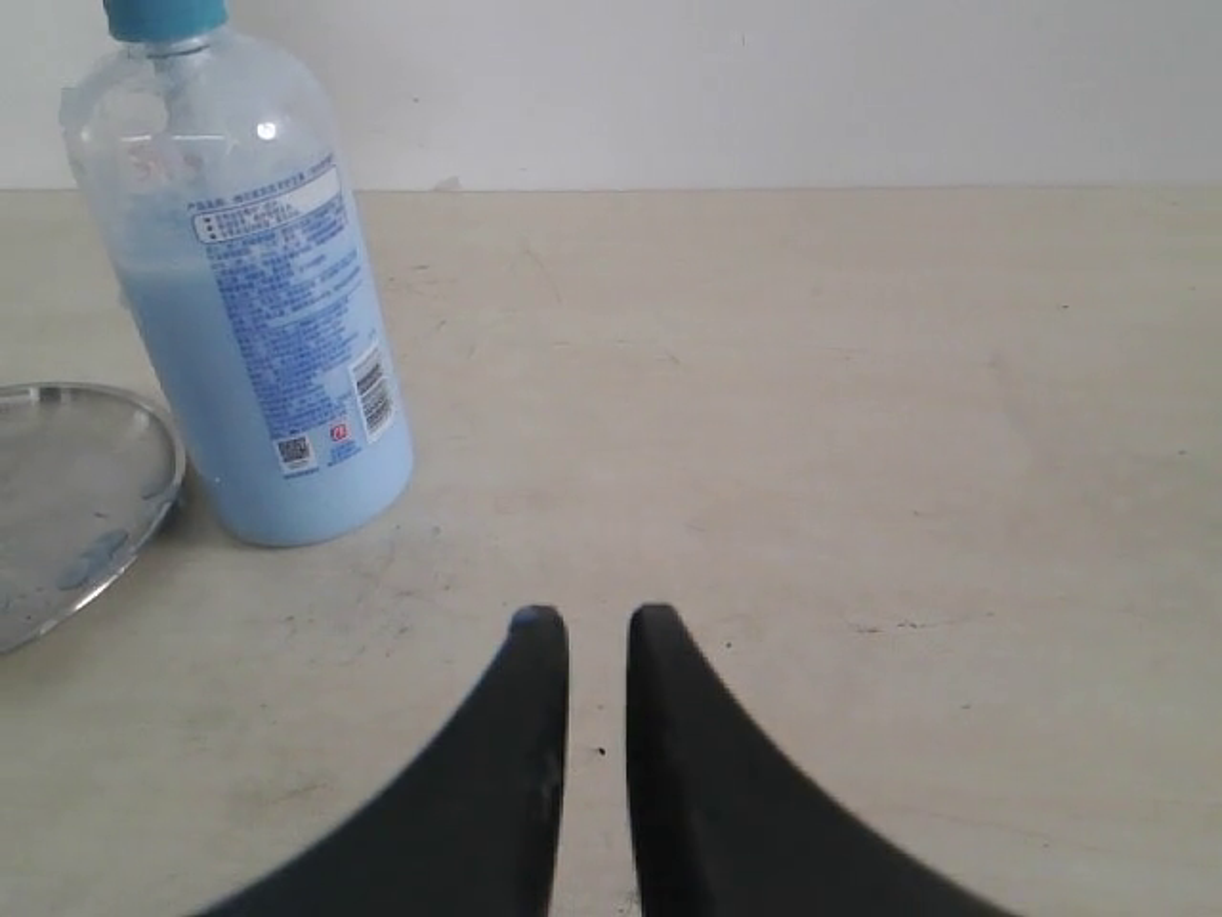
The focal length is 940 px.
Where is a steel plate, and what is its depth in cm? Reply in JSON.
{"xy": [67, 503], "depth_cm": 42.0}
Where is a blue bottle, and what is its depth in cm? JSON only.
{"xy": [260, 306], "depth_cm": 32.7}
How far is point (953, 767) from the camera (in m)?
0.294
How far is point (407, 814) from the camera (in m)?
0.073
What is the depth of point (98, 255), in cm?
63.8
